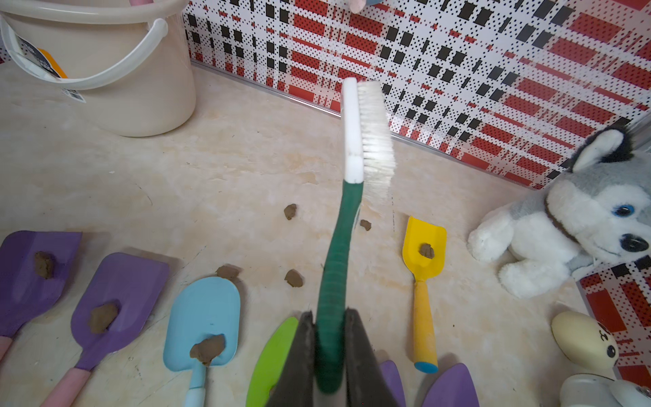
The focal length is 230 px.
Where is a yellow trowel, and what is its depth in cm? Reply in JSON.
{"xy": [426, 238], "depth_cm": 37.6}
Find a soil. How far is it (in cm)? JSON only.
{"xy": [211, 346], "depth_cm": 23.7}
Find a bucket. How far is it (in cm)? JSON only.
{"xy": [116, 44], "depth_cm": 26.8}
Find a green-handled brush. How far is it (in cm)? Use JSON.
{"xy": [369, 147], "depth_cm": 12.9}
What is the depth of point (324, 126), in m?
0.52
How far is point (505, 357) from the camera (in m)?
0.31
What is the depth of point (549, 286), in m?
0.33
